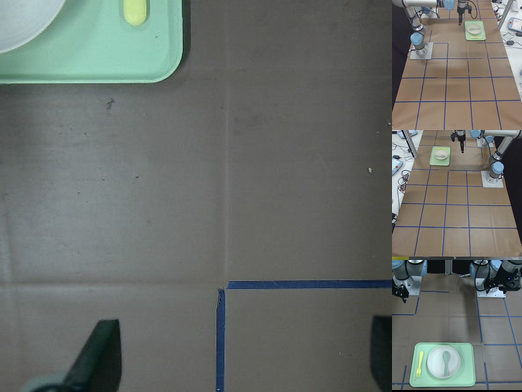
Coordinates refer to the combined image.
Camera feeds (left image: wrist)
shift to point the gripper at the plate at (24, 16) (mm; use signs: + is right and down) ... -199, -192
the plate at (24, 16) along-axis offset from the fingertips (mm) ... 261
